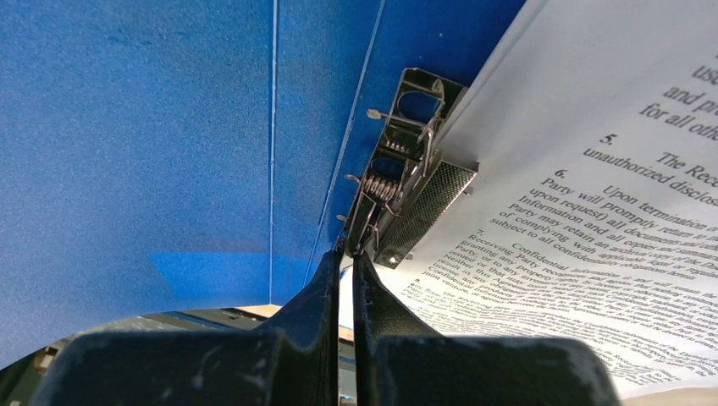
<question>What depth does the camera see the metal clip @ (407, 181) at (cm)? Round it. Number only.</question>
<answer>10</answer>
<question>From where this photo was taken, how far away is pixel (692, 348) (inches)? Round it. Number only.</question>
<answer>6</answer>
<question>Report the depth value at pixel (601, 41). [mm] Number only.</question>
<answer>55</answer>
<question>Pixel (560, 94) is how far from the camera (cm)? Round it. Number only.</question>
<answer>6</answer>
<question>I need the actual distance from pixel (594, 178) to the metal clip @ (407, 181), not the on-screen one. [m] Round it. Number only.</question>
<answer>0.04</answer>
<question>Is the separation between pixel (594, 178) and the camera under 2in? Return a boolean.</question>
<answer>false</answer>
